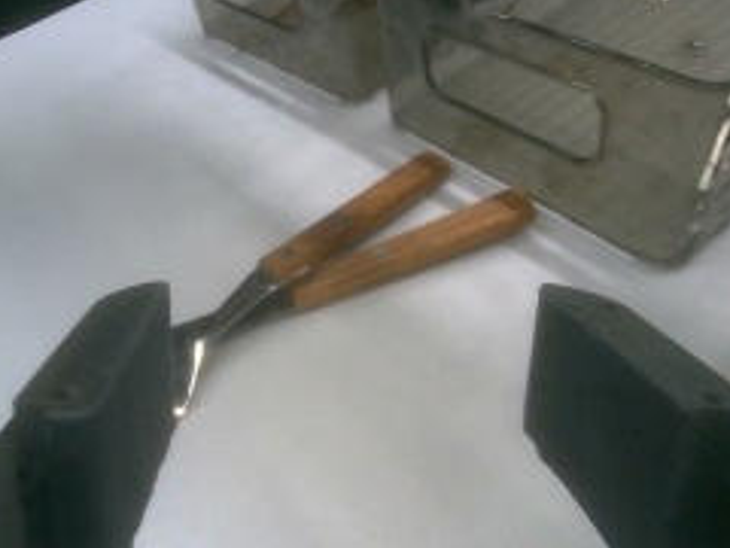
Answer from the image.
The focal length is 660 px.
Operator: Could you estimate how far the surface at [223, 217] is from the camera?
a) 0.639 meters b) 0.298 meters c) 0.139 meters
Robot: b
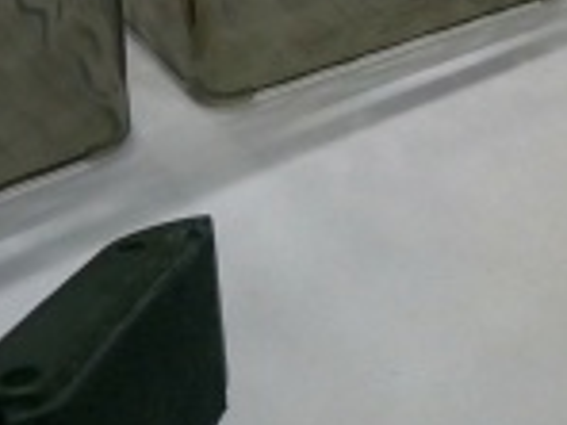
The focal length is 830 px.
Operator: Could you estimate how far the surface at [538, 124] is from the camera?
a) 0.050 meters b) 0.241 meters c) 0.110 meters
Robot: b
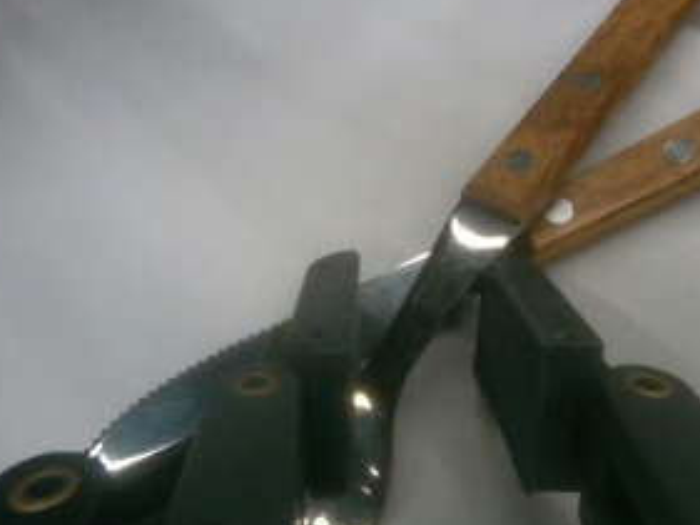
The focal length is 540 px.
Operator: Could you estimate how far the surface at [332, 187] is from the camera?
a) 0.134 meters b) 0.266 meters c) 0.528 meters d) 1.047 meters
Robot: a
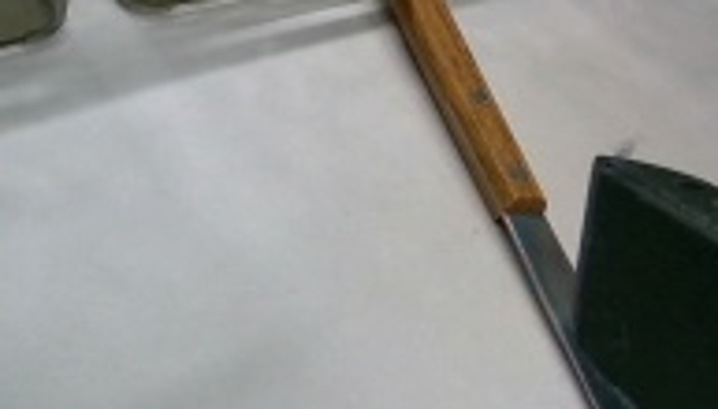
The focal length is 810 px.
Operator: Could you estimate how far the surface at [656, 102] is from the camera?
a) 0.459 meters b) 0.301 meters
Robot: b
